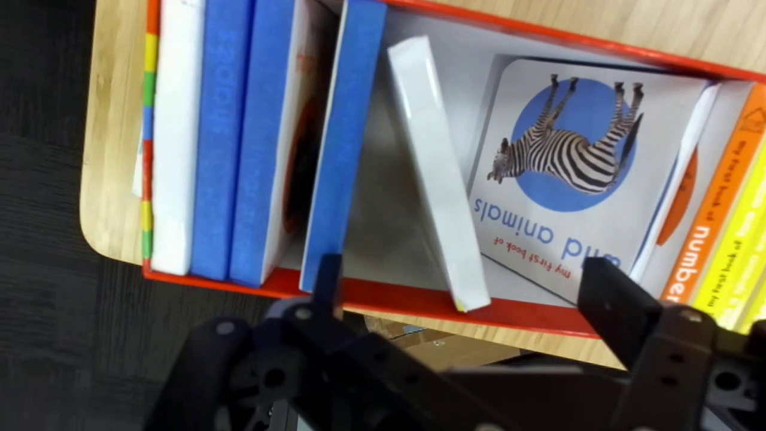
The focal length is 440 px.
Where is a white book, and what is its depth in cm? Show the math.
Location: (443, 179)
Endpoints: (405, 40), (471, 310)
Span in the image = √((471 − 405)² + (310 − 40)²) = 278 px
True span ≈ 9.9 cm
Depth = focal length × true span / span in the image = 440 × 9.9 / 278 = 15.7 cm
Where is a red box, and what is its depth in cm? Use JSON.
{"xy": [526, 313], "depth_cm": 18.0}
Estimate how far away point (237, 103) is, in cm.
13.6
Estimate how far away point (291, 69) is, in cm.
13.5
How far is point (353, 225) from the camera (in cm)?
24.2
